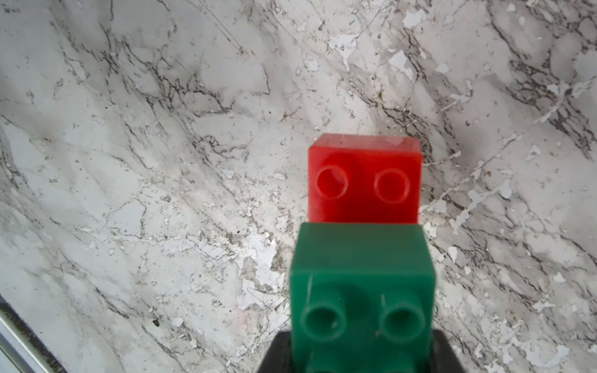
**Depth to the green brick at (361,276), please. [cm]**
7 centimeters.

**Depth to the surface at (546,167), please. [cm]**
19 centimeters.

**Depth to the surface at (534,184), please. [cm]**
19 centimeters.

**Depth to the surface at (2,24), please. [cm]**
25 centimeters.

